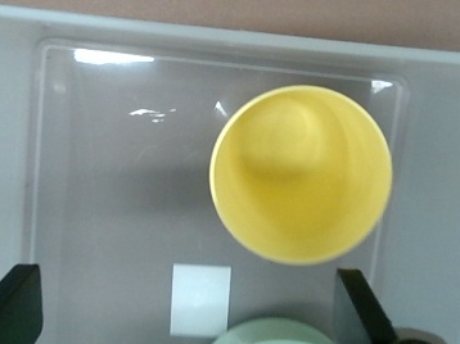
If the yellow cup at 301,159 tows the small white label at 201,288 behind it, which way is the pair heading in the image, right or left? Right
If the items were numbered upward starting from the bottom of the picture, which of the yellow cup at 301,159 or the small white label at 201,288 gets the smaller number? The small white label
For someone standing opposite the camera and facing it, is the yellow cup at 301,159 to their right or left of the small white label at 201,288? Left
